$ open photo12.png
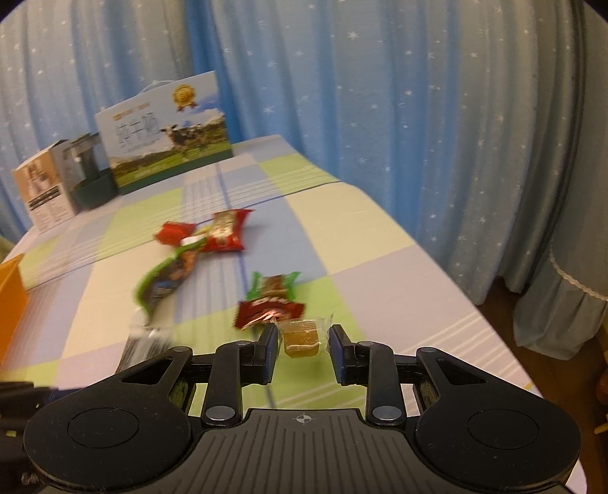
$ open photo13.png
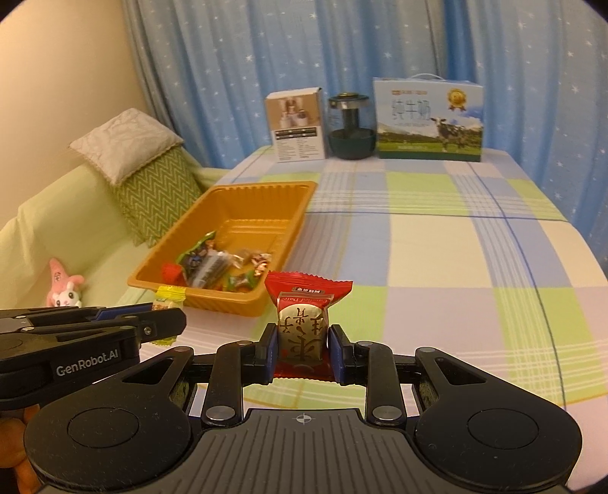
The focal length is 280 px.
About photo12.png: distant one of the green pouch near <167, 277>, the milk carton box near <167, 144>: the milk carton box
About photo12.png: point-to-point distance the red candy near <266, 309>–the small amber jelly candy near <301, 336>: 0.081 m
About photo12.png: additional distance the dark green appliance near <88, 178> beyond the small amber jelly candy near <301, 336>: 0.359 m
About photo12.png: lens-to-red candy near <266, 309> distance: 0.216 m
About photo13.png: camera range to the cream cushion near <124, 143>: 1.017 m
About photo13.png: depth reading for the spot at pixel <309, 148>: 0.697 m
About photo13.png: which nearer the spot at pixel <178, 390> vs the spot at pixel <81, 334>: the spot at pixel <178, 390>
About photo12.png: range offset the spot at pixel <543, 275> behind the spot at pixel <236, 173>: 0.310 m
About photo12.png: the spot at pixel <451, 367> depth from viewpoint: 0.076 m
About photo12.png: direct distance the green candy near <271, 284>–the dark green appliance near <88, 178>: 0.576 m
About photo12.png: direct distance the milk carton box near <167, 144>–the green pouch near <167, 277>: 0.404 m
